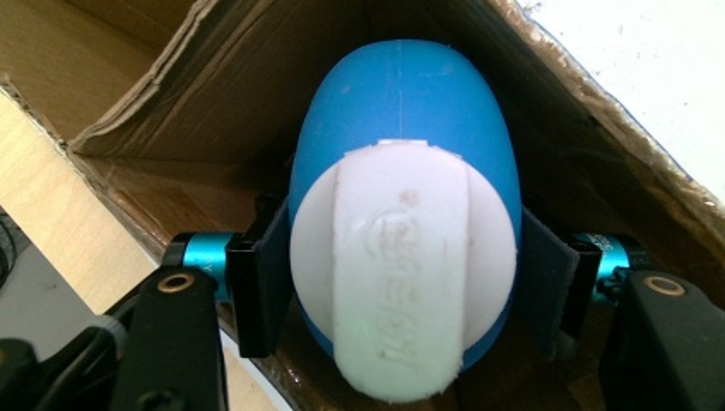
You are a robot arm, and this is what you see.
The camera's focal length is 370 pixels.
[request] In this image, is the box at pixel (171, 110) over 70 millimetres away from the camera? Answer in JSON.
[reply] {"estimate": true}
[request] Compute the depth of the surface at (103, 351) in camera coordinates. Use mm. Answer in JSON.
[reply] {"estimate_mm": 62}
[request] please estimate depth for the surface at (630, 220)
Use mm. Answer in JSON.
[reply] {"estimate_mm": 95}
